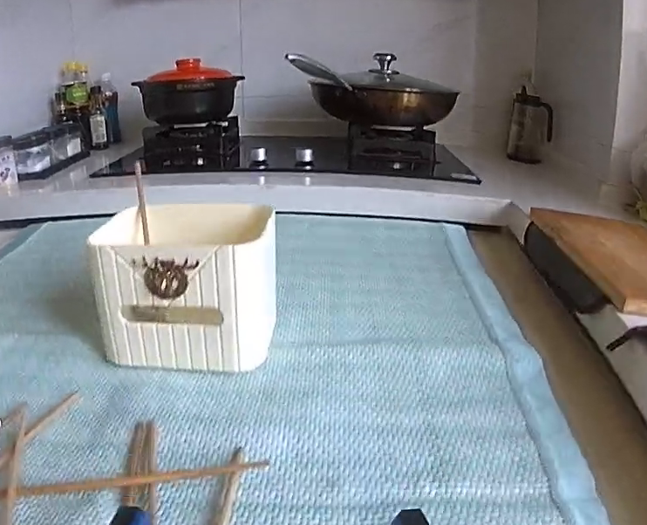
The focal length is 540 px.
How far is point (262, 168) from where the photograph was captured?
1006mm

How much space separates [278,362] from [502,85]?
118.4 centimetres

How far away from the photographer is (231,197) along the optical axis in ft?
3.008

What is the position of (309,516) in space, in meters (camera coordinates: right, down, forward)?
(-0.007, 0.169, 0.330)

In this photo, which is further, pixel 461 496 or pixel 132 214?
pixel 132 214

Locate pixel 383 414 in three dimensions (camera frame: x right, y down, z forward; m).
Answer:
(0.052, 0.128, 0.442)

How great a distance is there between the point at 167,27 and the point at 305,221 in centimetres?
84.7

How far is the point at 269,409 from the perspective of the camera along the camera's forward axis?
435mm

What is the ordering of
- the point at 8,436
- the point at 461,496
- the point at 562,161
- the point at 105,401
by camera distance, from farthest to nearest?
the point at 562,161, the point at 105,401, the point at 8,436, the point at 461,496

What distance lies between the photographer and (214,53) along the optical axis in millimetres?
1381

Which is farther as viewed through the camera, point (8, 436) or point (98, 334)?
point (98, 334)

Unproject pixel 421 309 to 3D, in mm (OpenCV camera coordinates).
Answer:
(116, 53, 628)

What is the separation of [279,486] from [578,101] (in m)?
1.091

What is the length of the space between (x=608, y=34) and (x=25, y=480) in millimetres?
1180

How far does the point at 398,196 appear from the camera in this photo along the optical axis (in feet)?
2.969

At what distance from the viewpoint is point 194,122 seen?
3.754 ft

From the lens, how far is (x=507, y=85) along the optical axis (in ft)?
4.507

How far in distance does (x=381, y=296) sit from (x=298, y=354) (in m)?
0.172

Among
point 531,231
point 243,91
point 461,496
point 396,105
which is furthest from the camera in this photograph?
point 243,91

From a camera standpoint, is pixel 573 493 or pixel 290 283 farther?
pixel 290 283

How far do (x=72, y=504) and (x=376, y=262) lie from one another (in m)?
0.531

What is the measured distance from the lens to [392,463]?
38.5cm

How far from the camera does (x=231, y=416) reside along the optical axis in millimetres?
424
